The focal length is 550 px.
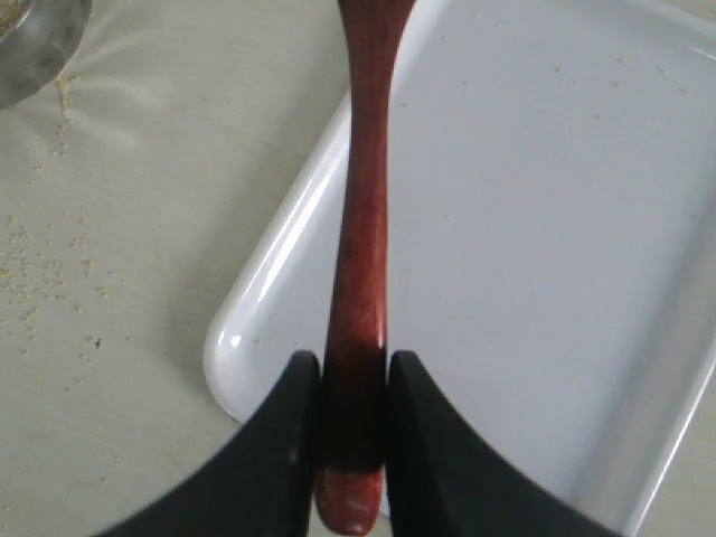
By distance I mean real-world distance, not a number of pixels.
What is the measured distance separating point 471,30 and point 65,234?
0.230 m

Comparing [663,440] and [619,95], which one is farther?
[619,95]

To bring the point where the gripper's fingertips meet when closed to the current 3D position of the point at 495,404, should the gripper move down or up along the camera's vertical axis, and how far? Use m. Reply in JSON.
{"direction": "down", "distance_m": 0.039}

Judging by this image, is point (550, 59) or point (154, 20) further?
point (154, 20)

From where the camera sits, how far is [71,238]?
279 mm

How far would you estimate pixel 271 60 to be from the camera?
290 millimetres

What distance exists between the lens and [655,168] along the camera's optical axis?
10.28 inches

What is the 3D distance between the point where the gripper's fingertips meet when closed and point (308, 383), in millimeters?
23

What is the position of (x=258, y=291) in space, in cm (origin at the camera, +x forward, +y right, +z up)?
(26.2, -4.6, -2.2)

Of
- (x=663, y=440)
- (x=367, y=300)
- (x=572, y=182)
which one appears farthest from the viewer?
(x=572, y=182)

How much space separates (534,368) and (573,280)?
44 mm

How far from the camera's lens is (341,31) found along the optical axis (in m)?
0.290

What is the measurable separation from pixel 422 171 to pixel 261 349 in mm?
116

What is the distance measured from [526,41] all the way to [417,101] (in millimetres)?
62

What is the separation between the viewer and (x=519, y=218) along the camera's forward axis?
262 millimetres

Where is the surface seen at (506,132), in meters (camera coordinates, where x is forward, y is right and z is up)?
(0.271, 0.074, 0.055)

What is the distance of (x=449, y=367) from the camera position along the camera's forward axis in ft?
0.827

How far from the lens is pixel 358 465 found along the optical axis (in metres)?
0.100

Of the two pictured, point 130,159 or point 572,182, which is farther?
point 130,159

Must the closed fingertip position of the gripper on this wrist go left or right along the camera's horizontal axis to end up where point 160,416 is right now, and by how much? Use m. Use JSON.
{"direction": "left", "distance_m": 0.090}

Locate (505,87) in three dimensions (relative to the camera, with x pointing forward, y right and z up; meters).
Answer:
(0.275, 0.074, 0.078)

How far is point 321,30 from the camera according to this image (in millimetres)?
291

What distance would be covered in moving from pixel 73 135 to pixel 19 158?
0.030 metres

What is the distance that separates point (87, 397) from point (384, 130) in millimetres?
221

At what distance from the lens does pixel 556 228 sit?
26.0cm

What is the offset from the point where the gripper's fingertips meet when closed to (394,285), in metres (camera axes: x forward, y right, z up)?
(0.141, 0.019, 0.012)

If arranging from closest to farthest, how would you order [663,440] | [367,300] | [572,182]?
[367,300] → [663,440] → [572,182]
